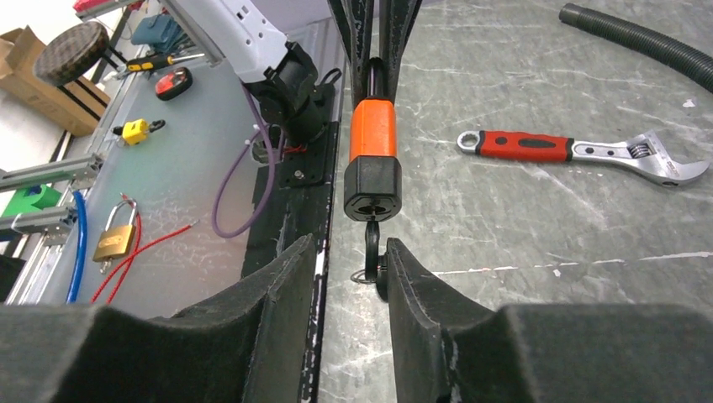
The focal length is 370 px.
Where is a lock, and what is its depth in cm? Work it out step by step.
Pixel: (117, 237)
Edges: (104, 273), (129, 199)
Span in pixels = √((129 − 104)² + (273 − 199)²) = 78 px
True span ≈ 13.4 cm
Distance from the camera = focal length × true span ÷ span in pixels = 370 × 13.4 ÷ 78 = 63.6 cm
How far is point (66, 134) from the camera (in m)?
2.441
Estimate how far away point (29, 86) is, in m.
2.097
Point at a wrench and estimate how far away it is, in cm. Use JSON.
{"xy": [640, 154], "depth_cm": 39.2}
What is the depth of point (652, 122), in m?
0.419
